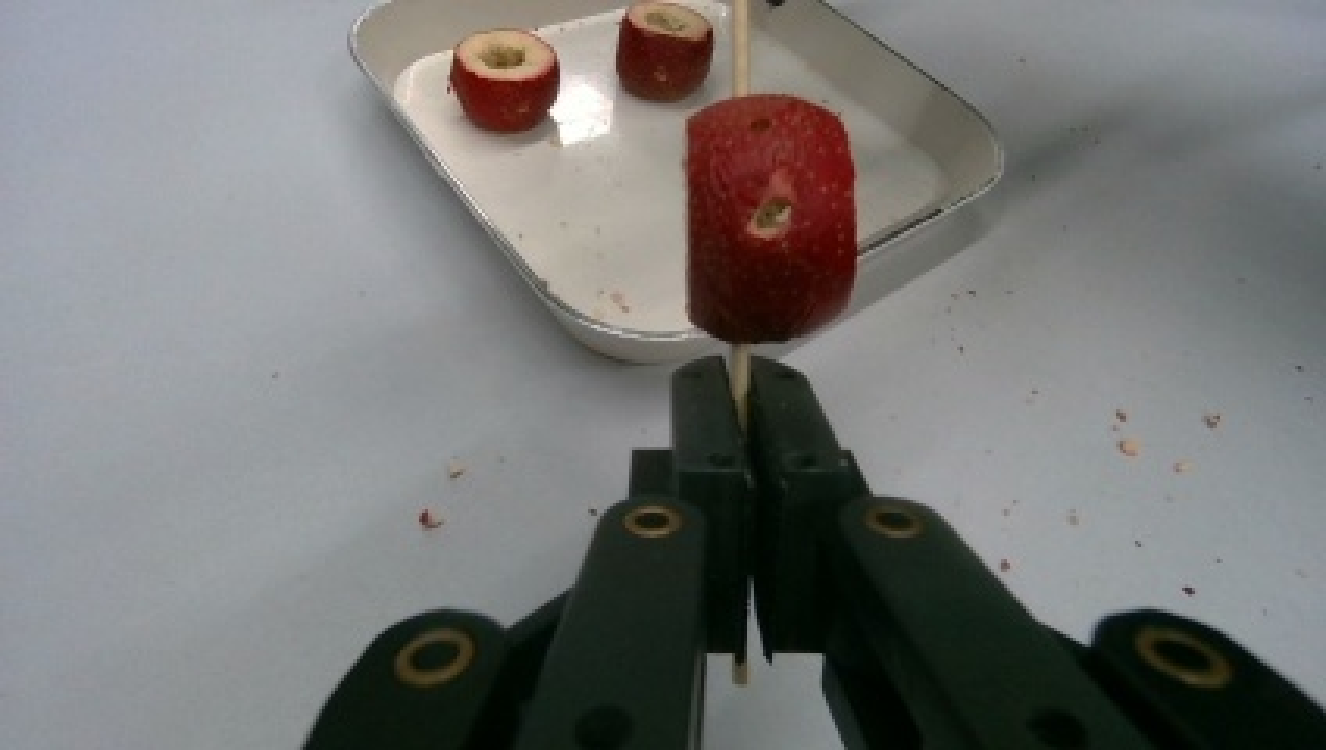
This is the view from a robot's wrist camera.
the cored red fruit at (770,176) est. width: 0.018 m
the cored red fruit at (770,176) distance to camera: 0.070 m
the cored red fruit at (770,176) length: 0.027 m
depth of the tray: 0.185 m
